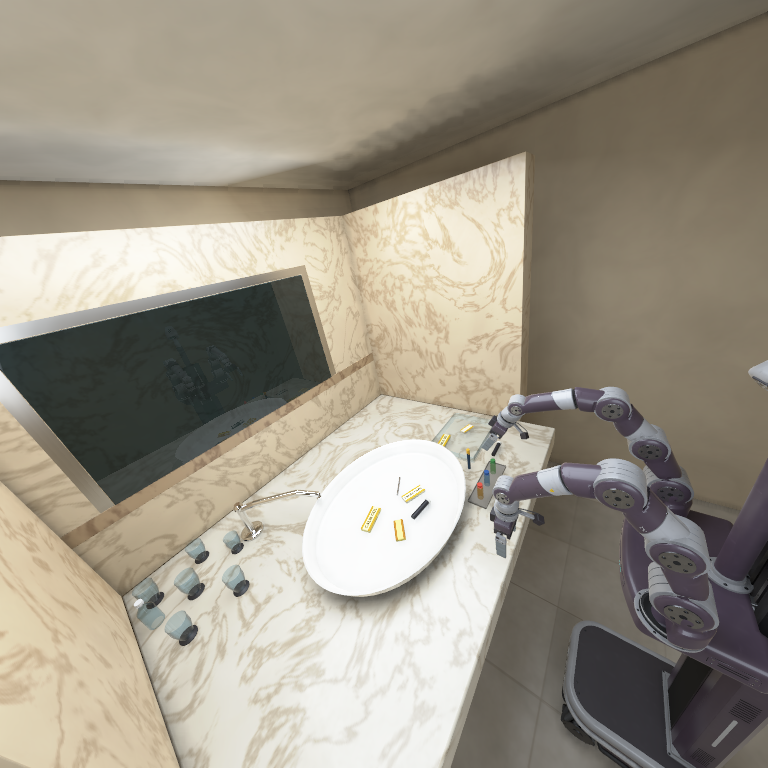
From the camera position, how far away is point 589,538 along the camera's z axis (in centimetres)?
193.1

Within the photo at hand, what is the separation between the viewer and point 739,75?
121.8cm

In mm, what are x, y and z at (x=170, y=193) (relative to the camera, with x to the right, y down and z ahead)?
(-1231, -1099, 1606)

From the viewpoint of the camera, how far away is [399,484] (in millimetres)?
1483

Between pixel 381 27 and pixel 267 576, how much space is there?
76.33 inches

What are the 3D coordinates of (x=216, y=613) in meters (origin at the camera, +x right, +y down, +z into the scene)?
(-0.655, 0.898, 1.089)

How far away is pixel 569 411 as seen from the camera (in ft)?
7.53

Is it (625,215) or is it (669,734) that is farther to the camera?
(625,215)

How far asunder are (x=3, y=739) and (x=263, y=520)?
1.08m

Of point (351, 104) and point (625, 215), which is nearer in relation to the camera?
point (351, 104)

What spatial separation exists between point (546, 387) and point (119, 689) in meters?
2.71

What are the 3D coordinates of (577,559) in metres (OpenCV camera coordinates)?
(1.271, 1.153, 1.829)

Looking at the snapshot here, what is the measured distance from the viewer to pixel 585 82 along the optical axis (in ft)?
4.64

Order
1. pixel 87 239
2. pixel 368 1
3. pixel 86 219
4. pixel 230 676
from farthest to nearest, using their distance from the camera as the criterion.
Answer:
pixel 86 219, pixel 87 239, pixel 230 676, pixel 368 1

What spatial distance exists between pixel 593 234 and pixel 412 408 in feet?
5.30

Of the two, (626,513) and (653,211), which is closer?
(626,513)

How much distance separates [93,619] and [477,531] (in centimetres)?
134.9

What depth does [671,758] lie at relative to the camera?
989mm

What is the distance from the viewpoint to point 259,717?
81.0 centimetres

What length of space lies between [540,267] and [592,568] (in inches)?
79.39

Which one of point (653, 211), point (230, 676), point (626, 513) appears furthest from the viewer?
point (653, 211)

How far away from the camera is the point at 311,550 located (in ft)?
3.94

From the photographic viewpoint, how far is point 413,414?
209.7cm
